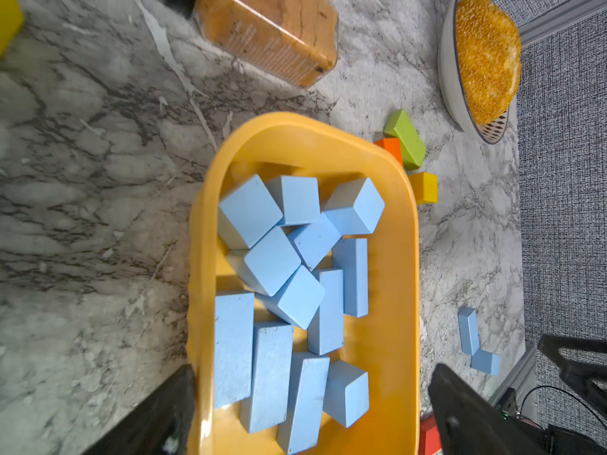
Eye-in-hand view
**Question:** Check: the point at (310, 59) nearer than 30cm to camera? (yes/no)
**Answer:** Yes

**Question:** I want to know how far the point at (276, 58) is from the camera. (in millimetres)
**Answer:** 171mm

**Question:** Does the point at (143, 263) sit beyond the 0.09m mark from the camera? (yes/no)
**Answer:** Yes

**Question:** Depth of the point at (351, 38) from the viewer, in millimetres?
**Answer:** 247mm

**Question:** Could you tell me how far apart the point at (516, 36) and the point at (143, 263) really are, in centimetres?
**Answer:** 45.3cm

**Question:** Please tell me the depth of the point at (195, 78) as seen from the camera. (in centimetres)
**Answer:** 16.1cm

